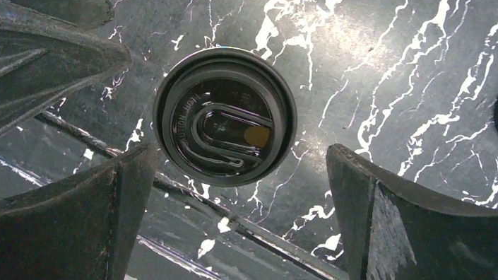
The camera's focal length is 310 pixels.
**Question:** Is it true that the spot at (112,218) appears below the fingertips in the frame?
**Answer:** yes

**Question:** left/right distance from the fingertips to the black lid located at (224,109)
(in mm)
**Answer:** left 9 millimeters

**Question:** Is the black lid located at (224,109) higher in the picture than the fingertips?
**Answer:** yes

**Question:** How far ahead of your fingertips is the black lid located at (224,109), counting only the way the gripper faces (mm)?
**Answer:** 31 millimeters

